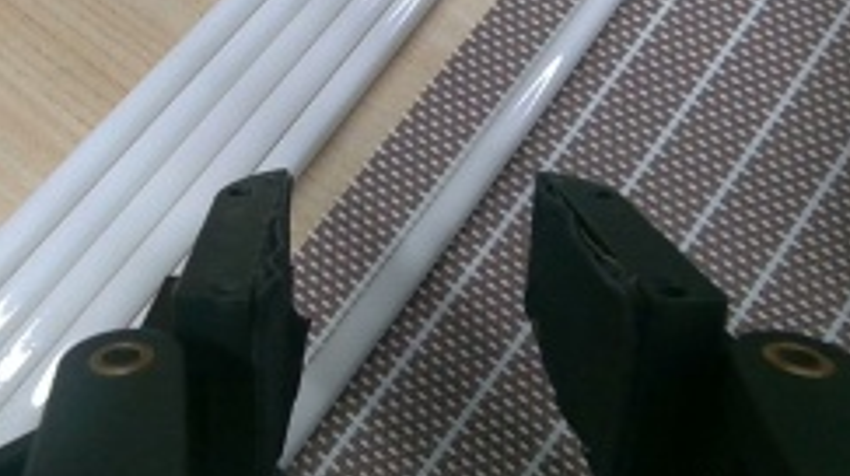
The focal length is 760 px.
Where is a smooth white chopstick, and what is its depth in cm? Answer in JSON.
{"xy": [337, 68], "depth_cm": 13.4}
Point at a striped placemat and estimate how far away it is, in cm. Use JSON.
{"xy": [760, 103], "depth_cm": 13.0}
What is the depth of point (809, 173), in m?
0.126
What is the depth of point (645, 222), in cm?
8.1
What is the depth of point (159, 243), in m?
0.128
